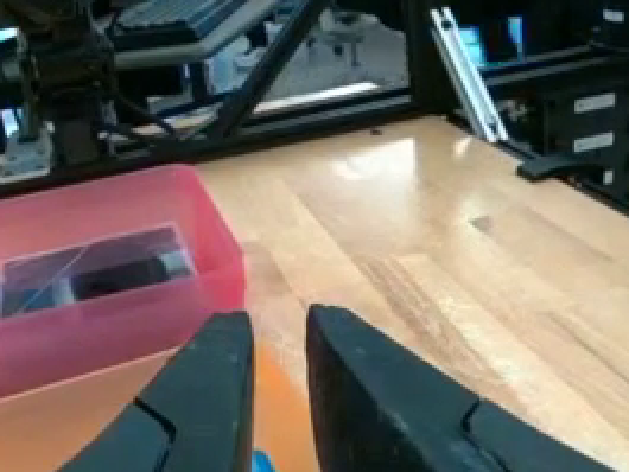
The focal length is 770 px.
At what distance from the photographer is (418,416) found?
0.075 meters

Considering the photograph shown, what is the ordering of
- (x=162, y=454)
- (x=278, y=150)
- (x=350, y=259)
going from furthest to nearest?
(x=278, y=150) → (x=350, y=259) → (x=162, y=454)

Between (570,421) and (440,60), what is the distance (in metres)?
0.491

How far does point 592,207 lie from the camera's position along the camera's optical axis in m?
0.579

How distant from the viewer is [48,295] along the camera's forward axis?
19.31 inches

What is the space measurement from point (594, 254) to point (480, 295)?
86 millimetres

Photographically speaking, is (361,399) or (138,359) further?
(138,359)

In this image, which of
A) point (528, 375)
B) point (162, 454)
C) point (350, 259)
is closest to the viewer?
point (162, 454)

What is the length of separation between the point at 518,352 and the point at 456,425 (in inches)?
14.45

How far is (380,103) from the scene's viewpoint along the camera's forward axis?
0.816 m

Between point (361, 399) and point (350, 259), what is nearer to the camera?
point (361, 399)

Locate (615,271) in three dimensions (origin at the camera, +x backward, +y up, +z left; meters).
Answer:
(-0.494, -0.020, -0.178)

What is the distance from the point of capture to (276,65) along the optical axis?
763 millimetres

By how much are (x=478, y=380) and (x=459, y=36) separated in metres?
0.453

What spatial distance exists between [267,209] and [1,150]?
0.607 meters

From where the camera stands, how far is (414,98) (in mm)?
811

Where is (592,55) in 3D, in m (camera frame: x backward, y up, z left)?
(-0.841, 0.190, -0.286)

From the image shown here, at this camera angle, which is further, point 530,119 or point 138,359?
point 530,119

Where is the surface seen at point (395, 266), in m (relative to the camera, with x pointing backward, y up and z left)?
(-0.529, -0.020, -0.051)

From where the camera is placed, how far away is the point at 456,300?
1.585 feet

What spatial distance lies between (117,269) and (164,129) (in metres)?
0.326

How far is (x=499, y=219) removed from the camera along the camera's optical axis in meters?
0.578

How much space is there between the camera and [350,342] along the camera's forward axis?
3.70 inches
